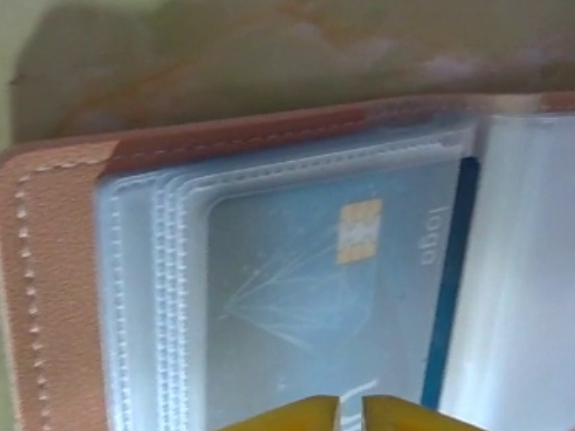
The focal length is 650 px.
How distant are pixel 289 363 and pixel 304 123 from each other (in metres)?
0.04

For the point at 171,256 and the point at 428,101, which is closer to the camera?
the point at 171,256

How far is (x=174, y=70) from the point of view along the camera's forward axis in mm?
94

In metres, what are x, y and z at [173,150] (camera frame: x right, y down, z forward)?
(-0.016, -0.009, 0.093)

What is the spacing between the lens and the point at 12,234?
8.6 centimetres

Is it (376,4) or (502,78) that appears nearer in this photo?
(376,4)

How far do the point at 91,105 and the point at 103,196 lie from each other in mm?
13

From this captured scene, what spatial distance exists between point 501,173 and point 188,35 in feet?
0.21

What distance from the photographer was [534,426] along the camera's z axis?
0.16 metres

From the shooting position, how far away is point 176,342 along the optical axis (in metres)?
0.10

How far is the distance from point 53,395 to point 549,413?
124 mm

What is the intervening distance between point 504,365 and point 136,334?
0.09 m

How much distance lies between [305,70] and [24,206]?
0.05 metres

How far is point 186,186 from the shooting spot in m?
0.09

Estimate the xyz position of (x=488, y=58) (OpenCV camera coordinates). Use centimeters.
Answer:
(4.0, -3.1, 12.7)

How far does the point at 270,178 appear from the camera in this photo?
0.10 meters

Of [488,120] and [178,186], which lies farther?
[488,120]

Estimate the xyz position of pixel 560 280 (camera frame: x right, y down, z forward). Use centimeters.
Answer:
(6.3, 1.5, 14.6)

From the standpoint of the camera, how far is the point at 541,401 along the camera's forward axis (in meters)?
0.16

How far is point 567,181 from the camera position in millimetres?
133

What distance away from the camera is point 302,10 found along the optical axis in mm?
101
